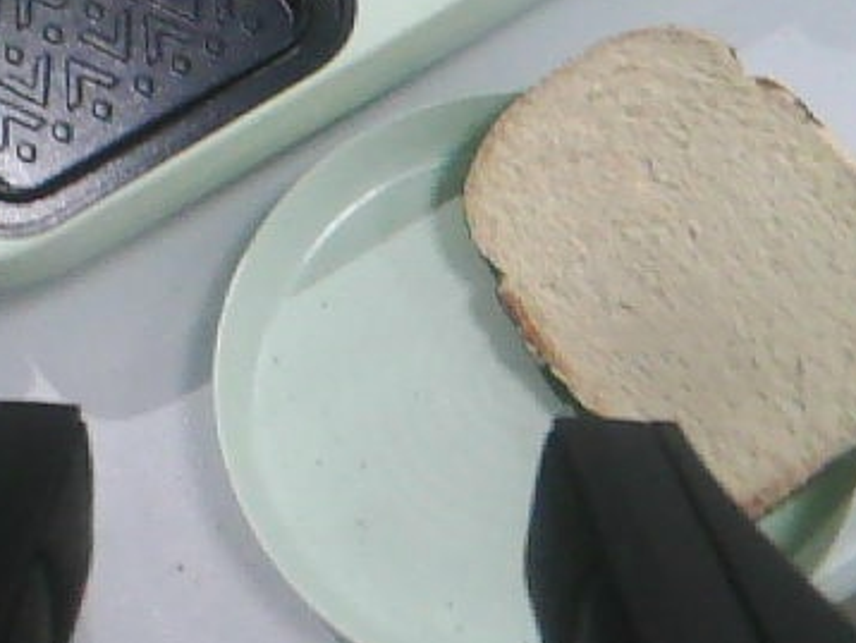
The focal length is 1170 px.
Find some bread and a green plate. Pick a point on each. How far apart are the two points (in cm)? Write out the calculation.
Bread: pixel (723, 278), depth ≈ 33.0 cm
Green plate: pixel (388, 407), depth ≈ 35.4 cm
Difference across the image ≈ 10.1 cm
Depth difference = 35.4 − 33.0 = 2.4 cm
Straight-line distance = √(difference across the image² + depth difference²) = √(10.1² + 2.4²) = 10.4 cm
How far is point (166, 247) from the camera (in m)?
0.39
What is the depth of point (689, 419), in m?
0.32
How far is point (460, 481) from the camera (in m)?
0.34
